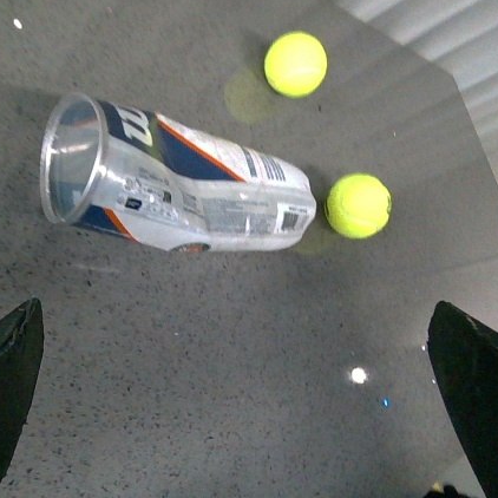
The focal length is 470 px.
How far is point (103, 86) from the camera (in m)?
0.369
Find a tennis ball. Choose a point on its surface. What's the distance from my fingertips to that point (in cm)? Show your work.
Where the fingertips would meet: pixel (229, 321), depth ≈ 10.2 cm
Tennis ball: pixel (295, 60), depth ≈ 49.2 cm
Forward = object depth − fingertip depth = 49.2 − 10.2 = 39.0 cm
Right of the fingertips ≈ 10.4 cm
Down from the fingertips ≈ -19.0 cm
Distance = √(forward² + right² + down²) = √(39.0² + 10.4² + (-19.0)²) = 44.6 cm
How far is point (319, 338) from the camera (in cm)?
43.9
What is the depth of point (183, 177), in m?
0.288
